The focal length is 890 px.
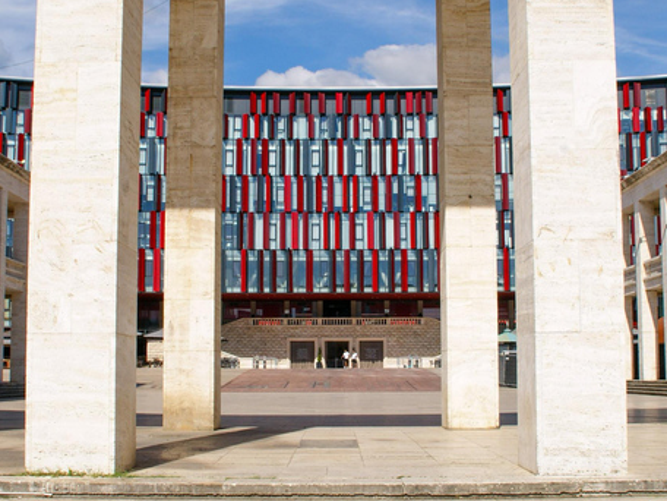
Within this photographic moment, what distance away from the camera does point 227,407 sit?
2180 cm

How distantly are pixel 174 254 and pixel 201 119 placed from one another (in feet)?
7.38

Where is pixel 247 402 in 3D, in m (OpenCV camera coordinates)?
(-2.33, 4.11, 24.41)

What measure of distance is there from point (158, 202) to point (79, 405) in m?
69.1

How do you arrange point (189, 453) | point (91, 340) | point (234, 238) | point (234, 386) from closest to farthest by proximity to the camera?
point (91, 340) < point (189, 453) < point (234, 386) < point (234, 238)

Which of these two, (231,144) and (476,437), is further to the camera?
(231,144)

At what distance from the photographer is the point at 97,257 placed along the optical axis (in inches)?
354

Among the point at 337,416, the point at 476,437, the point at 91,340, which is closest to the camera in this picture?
the point at 91,340

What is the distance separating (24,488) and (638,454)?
261 inches

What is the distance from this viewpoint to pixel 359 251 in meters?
78.2

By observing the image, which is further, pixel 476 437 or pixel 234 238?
pixel 234 238

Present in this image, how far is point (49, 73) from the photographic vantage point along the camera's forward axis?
9.23 metres

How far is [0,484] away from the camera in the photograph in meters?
8.22

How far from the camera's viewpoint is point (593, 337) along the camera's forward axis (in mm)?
8661

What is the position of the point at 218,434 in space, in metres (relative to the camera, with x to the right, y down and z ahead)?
(-1.75, 2.78, 13.66)

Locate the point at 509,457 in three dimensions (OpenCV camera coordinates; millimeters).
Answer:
(1991, 2333, 10153)

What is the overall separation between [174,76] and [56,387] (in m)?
7.17

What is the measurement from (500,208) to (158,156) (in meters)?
30.1

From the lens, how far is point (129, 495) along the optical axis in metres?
8.18

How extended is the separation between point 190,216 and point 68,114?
17.7ft

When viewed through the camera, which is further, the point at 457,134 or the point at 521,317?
the point at 457,134

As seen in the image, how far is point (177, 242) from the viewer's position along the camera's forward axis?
14480 millimetres

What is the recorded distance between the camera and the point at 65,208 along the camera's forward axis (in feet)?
29.7
